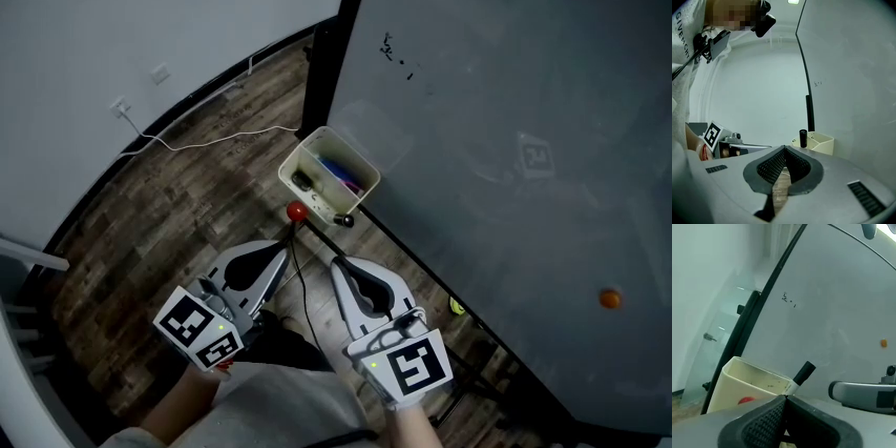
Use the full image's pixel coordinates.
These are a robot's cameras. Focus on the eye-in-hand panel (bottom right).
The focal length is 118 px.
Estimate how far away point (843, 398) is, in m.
0.118
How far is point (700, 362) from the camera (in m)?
1.810
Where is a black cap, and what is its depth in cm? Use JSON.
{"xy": [803, 374], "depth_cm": 18.4}
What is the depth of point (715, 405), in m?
0.150
